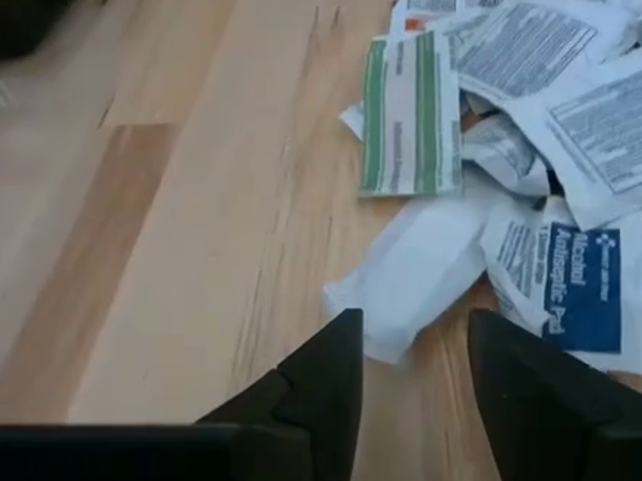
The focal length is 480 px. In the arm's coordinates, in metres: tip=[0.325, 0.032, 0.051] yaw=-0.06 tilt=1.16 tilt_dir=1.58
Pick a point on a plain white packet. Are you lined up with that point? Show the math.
Plain white packet: pixel (408, 269)
Where the gripper would land if it went straight down: (426, 370)
Error right in the picture ≈ -0.002 m
Error up in the picture ≈ 0.026 m
Picture right, in the arm's axes = (cos(yaw), sin(yaw)) = (cos(-0.06), sin(-0.06)) = (0.998, -0.060)
Picture up, in the arm's axes = (-sin(yaw), cos(yaw)) = (0.060, 0.998)
Move = error right * picture right + error up * picture up = -0.002 * (0.998, -0.060) + 0.026 * (0.060, 0.998) = (0.000, 0.026) m
Goal = tip + move = (0.325, 0.032) + (0.000, 0.026) = (0.325, 0.058) m
Length of the move = sqrt(0.000^2 + 0.026^2) = 0.026 m
Lined up (within 0.02 m)? 0.026 >= 0.02, so no
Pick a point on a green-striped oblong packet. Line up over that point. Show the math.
Green-striped oblong packet: pixel (411, 113)
Where the gripper would land if it went straight down: (426, 370)
Error right in the picture ≈ 0.005 m, after correcting for the viewing angle (in raw pixels, the point is left of the landing spot)
Error up in the picture ≈ 0.084 m
Picture right, in the arm's axes = (cos(yaw), sin(yaw)) = (cos(-0.06), sin(-0.06)) = (0.998, -0.060)
Picture up, in the arm's axes = (-sin(yaw), cos(yaw)) = (0.060, 0.998)
Move = error right * picture right + error up * picture up = 0.005 * (0.998, -0.060) + 0.084 * (0.060, 0.998) = (0.010, 0.084) m
Goal = tip + move = (0.325, 0.032) + (0.010, 0.084) = (0.335, 0.116) m
Length of the move = sqrt(0.010^2 + 0.084^2) = 0.085 m
Lined up to begin with (within 0.02 m)? 0.085 >= 0.02, so no
